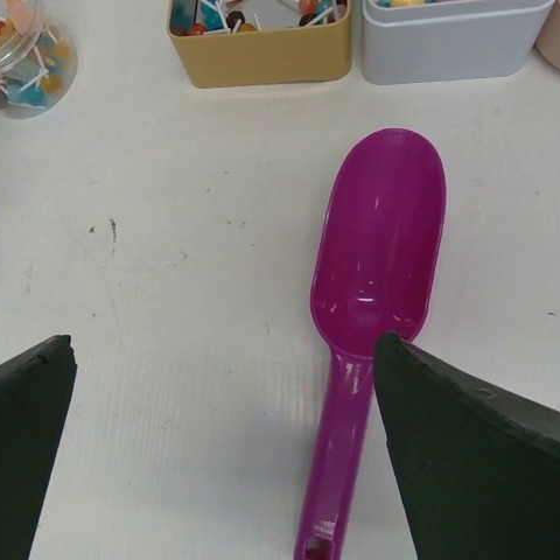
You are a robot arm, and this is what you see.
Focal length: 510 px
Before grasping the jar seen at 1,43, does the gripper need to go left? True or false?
true
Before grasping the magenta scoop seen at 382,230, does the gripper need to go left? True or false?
false
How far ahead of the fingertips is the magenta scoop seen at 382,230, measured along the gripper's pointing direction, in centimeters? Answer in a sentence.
The approach-axis offset between the TCP and the magenta scoop seen at 382,230 is 10.9 cm.
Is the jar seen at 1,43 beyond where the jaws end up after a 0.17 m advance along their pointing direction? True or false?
true
